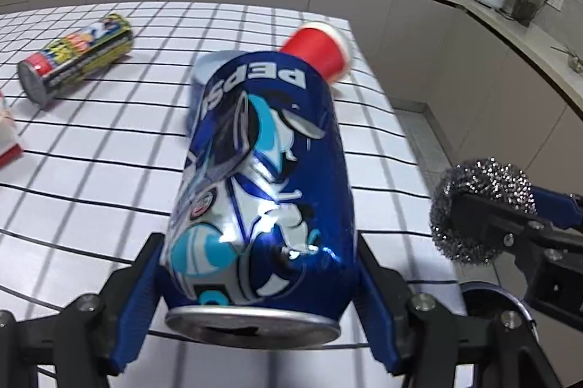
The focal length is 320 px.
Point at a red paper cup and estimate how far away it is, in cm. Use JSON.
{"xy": [317, 43], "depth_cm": 27.3}
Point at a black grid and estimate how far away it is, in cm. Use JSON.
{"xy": [27, 234], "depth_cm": 17.0}
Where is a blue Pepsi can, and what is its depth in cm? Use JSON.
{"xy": [258, 263], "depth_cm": 7.5}
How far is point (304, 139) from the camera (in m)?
0.100
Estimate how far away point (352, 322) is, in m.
0.155
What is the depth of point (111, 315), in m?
0.069
